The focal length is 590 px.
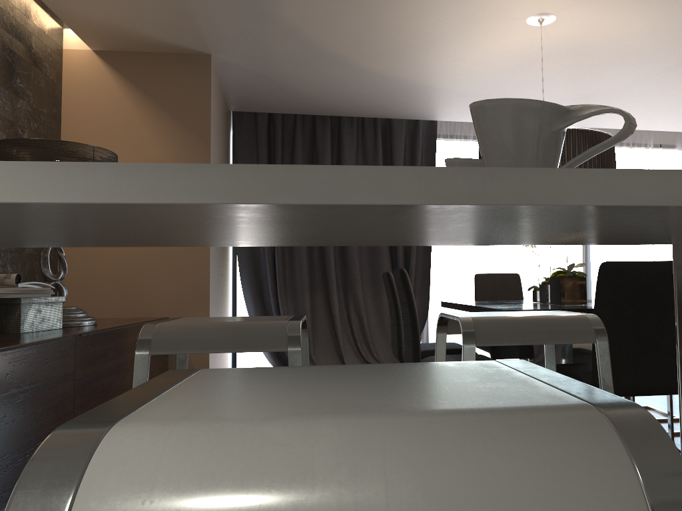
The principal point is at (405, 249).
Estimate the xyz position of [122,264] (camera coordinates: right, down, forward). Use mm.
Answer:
(-1890, 99, 3910)

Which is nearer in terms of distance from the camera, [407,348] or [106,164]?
[106,164]

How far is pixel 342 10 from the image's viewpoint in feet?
11.3

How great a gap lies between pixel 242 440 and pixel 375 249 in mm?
5537

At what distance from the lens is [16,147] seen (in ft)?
9.38

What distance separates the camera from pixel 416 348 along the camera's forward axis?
284 cm

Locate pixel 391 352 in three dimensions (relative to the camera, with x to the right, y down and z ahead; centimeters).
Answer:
(-14, 103, 585)

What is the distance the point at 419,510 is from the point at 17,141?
129 inches

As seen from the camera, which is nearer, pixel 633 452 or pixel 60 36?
pixel 633 452

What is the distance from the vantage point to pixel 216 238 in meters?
0.99

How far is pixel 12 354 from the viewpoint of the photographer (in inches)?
78.9

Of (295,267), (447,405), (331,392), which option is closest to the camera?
(447,405)

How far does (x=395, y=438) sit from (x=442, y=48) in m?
4.00

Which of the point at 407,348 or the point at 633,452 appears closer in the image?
the point at 633,452

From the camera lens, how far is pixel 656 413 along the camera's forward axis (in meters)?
3.92

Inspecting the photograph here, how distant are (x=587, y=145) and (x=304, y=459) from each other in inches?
123

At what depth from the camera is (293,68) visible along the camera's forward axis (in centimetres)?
436

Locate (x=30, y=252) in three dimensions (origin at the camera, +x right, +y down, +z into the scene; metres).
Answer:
(-2.24, 0.02, 3.50)

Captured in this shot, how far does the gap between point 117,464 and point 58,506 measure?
0.03 metres

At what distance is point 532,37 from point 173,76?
2.45m

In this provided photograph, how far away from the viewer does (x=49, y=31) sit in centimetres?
376

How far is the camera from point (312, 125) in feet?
19.1

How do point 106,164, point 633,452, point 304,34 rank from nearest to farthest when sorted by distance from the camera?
point 633,452 < point 106,164 < point 304,34
